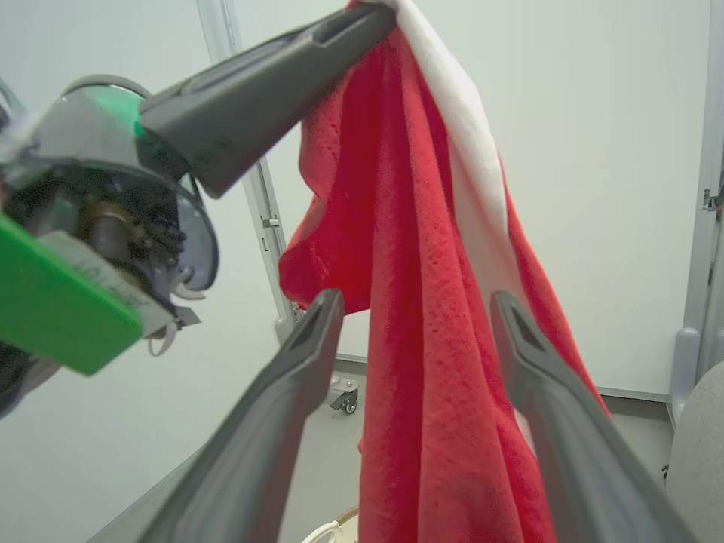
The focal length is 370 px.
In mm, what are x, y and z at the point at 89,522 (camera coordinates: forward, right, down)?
(665, -472, 435)

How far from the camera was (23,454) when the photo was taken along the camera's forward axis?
59.2cm

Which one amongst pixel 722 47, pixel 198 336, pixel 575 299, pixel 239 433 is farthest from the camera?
pixel 198 336

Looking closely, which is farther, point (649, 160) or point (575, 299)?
point (575, 299)

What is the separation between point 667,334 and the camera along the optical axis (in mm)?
662

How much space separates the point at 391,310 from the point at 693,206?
0.746 meters

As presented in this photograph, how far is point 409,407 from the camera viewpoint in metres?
0.118

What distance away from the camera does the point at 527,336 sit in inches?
3.44

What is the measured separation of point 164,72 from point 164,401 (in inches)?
25.97

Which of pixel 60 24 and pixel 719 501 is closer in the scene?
pixel 719 501

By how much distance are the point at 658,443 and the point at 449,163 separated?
34.87 inches

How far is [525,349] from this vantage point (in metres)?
0.083

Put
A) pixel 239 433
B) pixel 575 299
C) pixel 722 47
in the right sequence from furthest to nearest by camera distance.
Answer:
1. pixel 575 299
2. pixel 722 47
3. pixel 239 433

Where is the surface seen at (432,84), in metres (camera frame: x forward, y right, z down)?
(0.117, 0.023, -0.061)

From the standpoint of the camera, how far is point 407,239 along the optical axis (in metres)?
0.128

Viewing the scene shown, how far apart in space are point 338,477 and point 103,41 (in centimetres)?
95.0

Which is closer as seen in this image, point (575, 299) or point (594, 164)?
point (594, 164)

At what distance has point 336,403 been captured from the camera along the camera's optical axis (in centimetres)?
95.4

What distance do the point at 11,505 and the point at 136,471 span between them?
18.5 centimetres

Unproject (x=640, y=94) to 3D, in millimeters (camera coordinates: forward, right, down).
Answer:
(575, 478, -305)

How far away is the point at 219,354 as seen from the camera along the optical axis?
2.868 feet

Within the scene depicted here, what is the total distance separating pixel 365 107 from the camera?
0.128m

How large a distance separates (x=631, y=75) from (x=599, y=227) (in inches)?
10.57
